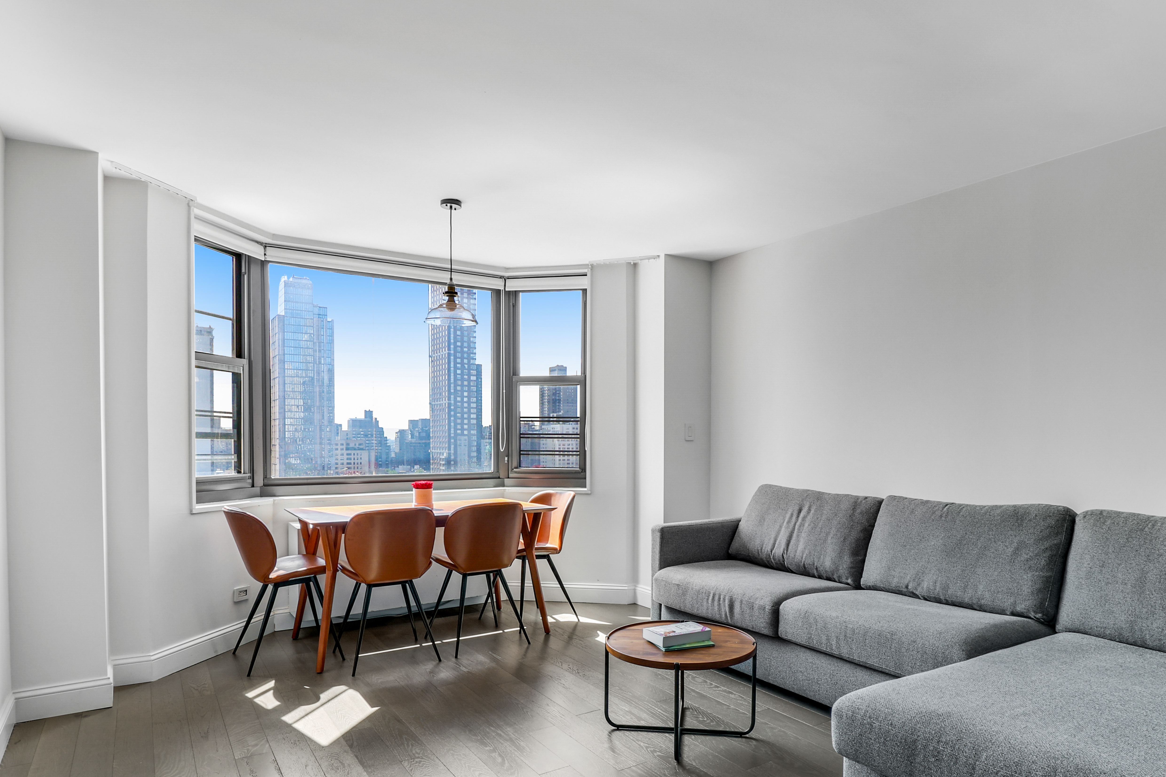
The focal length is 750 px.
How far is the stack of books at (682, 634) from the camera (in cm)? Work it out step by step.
Edge pixels: (643, 638), (710, 630)
Physical size ≈ 26.4 cm
Size in the image = √((710 − 643)² + (638 − 630)²) = 67 px
Distance from the camera = focal length × physical size / size in the image = 750 × 26.4 / 67 = 295.5 cm
